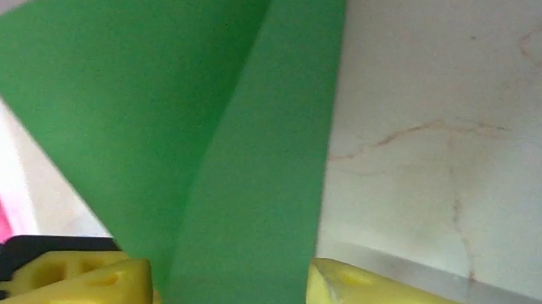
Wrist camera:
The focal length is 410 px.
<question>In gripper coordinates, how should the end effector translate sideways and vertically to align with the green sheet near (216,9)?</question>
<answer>Left: 3 millimetres; up: 57 millimetres</answer>
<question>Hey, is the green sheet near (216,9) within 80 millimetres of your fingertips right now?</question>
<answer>Yes</answer>
